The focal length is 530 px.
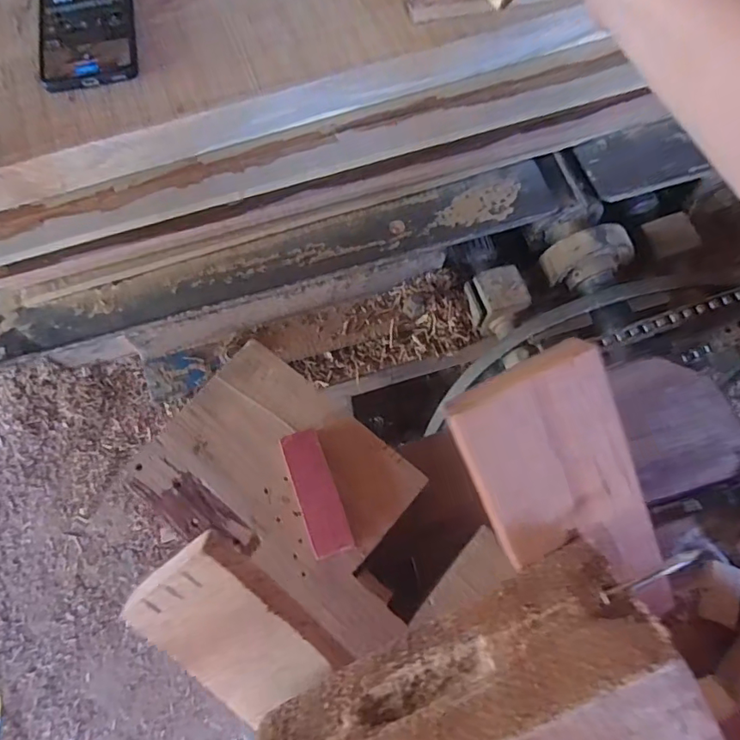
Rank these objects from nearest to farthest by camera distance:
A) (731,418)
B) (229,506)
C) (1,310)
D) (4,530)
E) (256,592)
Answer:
(256,592) → (229,506) → (731,418) → (1,310) → (4,530)

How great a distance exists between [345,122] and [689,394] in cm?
35.8

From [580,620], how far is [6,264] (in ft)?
1.705

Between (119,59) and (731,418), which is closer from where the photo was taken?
(731,418)

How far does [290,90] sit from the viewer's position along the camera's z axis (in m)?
0.450

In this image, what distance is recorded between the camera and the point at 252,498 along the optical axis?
30.4 centimetres

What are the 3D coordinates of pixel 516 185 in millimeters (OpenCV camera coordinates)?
(146, -185, 541)

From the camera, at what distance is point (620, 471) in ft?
0.439

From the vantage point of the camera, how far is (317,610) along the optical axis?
0.283 m

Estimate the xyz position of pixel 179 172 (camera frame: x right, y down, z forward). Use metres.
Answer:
(-0.168, -0.173, 0.465)

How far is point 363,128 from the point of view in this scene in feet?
1.590

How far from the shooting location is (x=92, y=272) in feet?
1.618

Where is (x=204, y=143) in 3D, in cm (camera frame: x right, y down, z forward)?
(-14.2, -19.3, 45.3)

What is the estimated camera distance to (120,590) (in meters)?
1.166

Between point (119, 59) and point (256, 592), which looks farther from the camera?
point (119, 59)

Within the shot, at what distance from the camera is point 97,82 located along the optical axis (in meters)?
0.443

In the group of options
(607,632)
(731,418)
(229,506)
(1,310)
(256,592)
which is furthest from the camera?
(1,310)

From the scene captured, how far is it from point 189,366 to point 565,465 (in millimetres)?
467

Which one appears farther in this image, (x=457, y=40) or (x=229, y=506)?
(x=457, y=40)

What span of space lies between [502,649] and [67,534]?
135.0cm

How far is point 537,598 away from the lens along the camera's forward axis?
0.419 feet

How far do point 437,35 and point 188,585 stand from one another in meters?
0.485

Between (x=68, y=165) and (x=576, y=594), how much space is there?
484 mm
